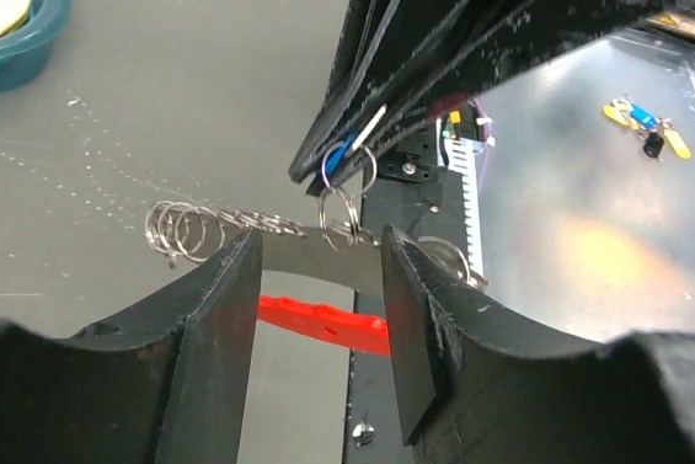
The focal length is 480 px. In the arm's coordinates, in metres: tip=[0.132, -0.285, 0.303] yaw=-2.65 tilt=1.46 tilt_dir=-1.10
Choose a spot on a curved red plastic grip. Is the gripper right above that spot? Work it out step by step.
Curved red plastic grip: pixel (327, 324)
Where the gripper would land: (305, 274)
Offset right in the image ≈ 0.017 m
Offset up in the image ≈ -0.001 m
Image right, in the arm's axes = (cos(yaw), sin(yaw)) = (cos(-2.65), sin(-2.65)) = (-0.882, -0.472)
Image up, in the arm's axes = (-sin(yaw), cos(yaw)) = (0.472, -0.882)
Move = offset right × image right + offset up × image up = 0.017 × (-0.882, -0.472) + (-0.001) × (0.472, -0.882) = (-0.015, -0.007) m
Goal = tip + move = (0.132, -0.285) + (-0.015, -0.007) = (0.117, -0.292) m
Distance to move = √((-0.015)² + (-0.007)²) = 0.017 m
Lined up (within 0.02 m)? 0.017 < 0.02, so yes
